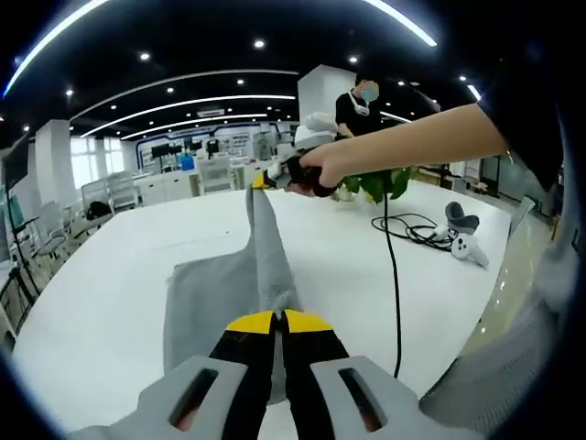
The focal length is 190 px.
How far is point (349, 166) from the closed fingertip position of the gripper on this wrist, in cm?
20.0

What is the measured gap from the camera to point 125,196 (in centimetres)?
206.3

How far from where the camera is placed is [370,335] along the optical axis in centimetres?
23.2

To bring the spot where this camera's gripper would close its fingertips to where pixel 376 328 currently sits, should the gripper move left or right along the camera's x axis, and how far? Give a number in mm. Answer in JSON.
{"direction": "right", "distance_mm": 138}

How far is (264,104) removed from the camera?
5336mm

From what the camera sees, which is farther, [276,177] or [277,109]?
[277,109]

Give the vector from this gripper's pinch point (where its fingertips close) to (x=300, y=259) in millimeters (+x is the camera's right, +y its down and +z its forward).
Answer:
(31, 33, 311)

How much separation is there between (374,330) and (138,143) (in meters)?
7.587

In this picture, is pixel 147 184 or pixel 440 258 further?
pixel 147 184

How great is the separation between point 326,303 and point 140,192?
2991mm

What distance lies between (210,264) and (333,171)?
33.5 cm

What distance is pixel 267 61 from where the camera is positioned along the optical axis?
2.892 metres

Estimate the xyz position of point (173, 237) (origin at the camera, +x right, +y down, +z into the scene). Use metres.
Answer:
(-0.373, 0.049, 0.554)

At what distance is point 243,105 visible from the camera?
5292 millimetres

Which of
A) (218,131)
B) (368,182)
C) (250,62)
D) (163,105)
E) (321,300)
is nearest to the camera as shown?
(321,300)

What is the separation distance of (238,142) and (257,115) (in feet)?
3.587

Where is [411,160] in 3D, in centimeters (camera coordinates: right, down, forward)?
(15.7, -7.9, 20.2)

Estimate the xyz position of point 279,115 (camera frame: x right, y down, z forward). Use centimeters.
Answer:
(-27.4, -347.0, 565.3)

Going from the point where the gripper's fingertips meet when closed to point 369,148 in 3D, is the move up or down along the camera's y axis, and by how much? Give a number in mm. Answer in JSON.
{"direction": "up", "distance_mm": 147}

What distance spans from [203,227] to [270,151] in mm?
3219

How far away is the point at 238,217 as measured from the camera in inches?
27.69

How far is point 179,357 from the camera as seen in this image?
0.194m

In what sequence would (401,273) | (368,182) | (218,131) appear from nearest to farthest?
(401,273) → (368,182) → (218,131)

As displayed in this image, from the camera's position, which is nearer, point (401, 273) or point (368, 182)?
point (401, 273)

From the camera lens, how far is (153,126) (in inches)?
187.83

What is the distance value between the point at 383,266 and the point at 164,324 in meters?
0.451

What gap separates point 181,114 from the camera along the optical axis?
485.6 centimetres
